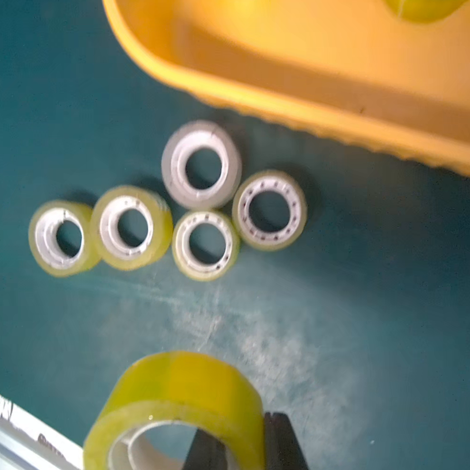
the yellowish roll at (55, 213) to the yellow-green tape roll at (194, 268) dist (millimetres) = 96
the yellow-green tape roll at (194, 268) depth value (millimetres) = 194
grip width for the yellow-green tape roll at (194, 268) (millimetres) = 40
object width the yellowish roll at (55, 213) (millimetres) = 42
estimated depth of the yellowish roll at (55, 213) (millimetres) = 204
